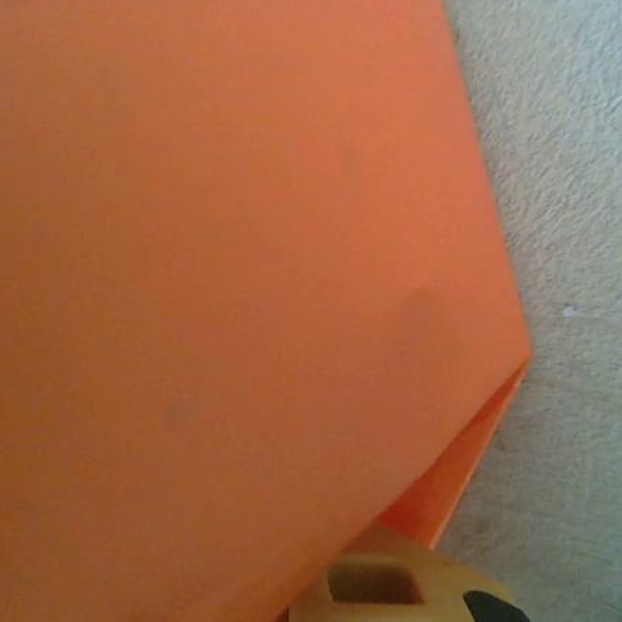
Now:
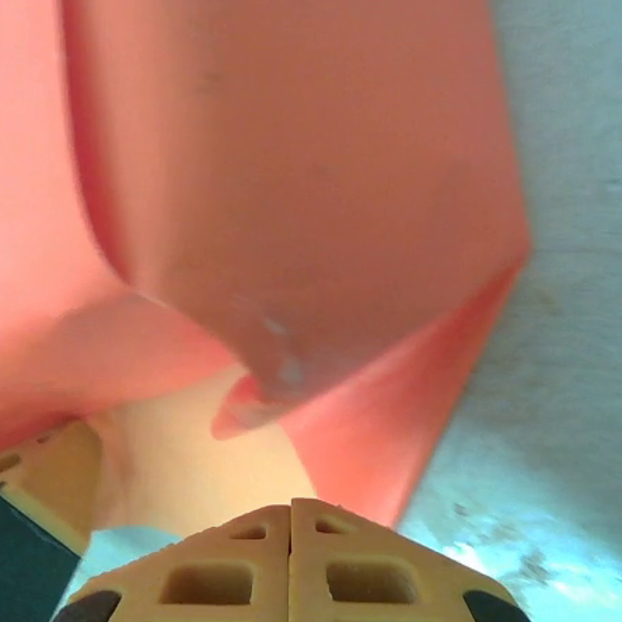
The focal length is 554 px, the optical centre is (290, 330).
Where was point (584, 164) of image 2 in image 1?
[534, 280]
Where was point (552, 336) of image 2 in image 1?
[502, 474]
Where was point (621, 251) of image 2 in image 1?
[578, 388]
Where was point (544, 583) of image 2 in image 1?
out of view
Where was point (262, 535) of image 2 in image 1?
on the gripper
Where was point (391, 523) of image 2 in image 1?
out of view
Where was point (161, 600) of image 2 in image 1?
on the gripper
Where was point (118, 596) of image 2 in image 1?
on the gripper
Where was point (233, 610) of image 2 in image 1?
on the gripper
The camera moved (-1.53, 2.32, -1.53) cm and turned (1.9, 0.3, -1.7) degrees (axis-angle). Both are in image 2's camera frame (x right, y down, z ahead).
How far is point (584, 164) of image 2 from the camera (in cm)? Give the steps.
Same point in image 1: (534, 280)
Lens distortion: small
With the camera's turn undone = (534, 280) rotated by (-1.9, -0.3, 1.7) degrees = (531, 306)
Parallax in y = 306 − 164 = 142 px
Pixels from centre = 306 − 330 = -24 px
Depth = (focal length × move down − pixels from centre × move ahead) / parallax = (554 × 2.32 − (-24) × (-1.53)) / 142 = (1285.28 − 36.72) / 142 = 1248.56 / 142 = 8.8 cm
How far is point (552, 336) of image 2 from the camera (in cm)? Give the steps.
Same point in image 1: (502, 474)
Lens distortion: small
With the camera's turn undone = (502, 474) rotated by (-1.9, -0.3, 1.7) degrees = (496, 500)
Parallax in y = 500 − 336 = 164 px
Pixels from centre = 500 − 330 = 170 px
Depth = (focal length × move down − pixels from centre × move ahead) / parallax = (554 × 2.32 − 170 × (-1.53)) / 164 = (1285.28 − (-260.1)) / 164 = 1545.38 / 164 = 9.4 cm
